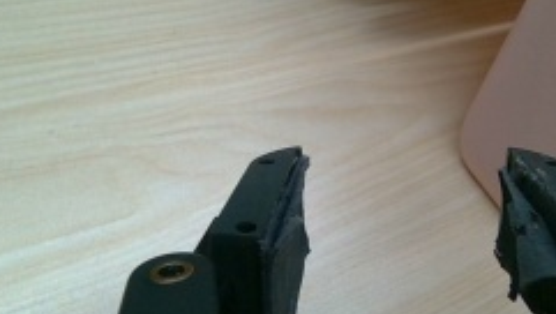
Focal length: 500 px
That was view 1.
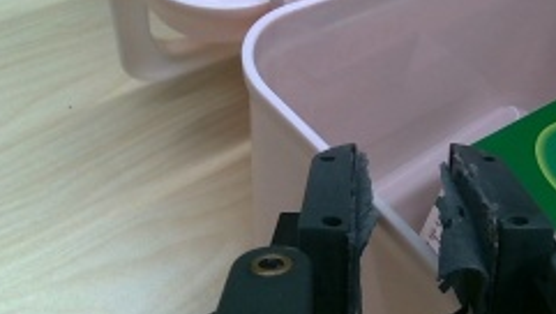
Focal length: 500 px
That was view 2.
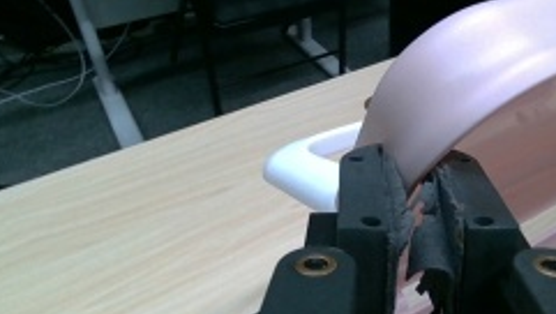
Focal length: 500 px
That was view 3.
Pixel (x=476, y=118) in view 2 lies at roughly 26.6 cm from the camera.
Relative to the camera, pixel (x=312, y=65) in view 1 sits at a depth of 23.5 cm.
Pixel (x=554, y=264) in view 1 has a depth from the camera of 7.2 cm.
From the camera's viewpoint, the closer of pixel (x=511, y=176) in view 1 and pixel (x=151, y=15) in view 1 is pixel (x=511, y=176) in view 1.
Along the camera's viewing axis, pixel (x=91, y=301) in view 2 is 22.3 cm out.
